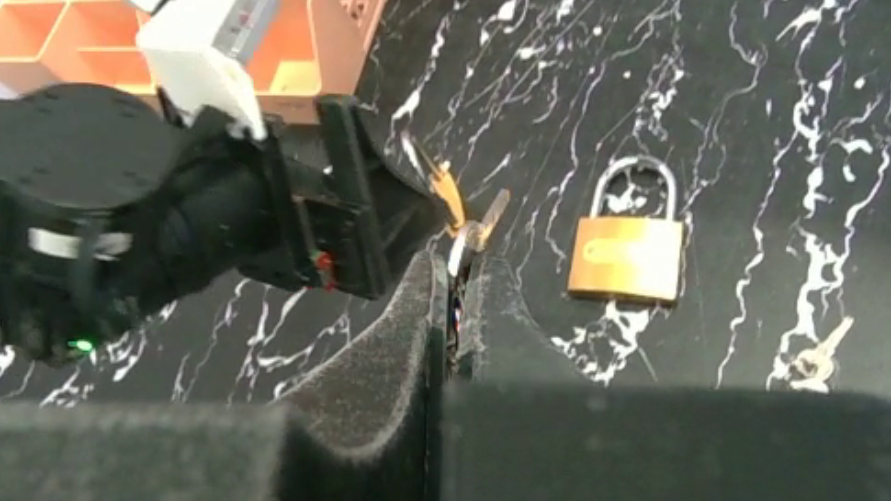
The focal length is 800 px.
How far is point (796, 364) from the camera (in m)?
0.448
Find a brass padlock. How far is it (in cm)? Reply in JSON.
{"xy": [625, 265], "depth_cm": 49.1}
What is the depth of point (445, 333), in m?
0.107
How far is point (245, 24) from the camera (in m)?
0.349
